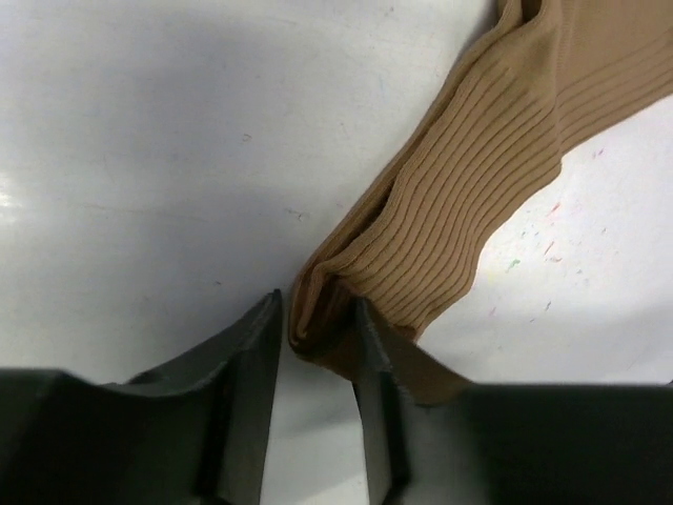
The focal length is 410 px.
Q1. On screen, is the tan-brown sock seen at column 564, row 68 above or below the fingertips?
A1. above

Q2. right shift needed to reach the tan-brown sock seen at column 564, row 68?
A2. yes

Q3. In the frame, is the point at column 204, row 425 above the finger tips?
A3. no

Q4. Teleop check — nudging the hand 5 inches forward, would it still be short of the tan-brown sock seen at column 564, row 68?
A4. no

